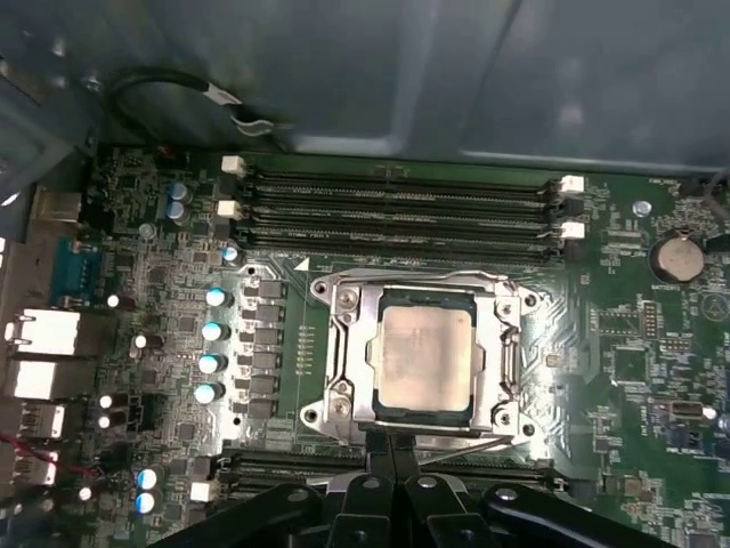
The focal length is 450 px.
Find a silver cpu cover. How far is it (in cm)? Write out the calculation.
Pixel: (424, 351)
Edge pixels: (328, 355), (519, 360)
Size in the image = √((519 − 328)² + (360 − 355)²) = 191 px
True size ≈ 8.2 cm
Distance = focal length × true size / size in the image = 450 × 8.2 / 191 = 19.3 cm
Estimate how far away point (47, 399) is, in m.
0.174
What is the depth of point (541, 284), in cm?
20.4
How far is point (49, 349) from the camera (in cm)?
17.0
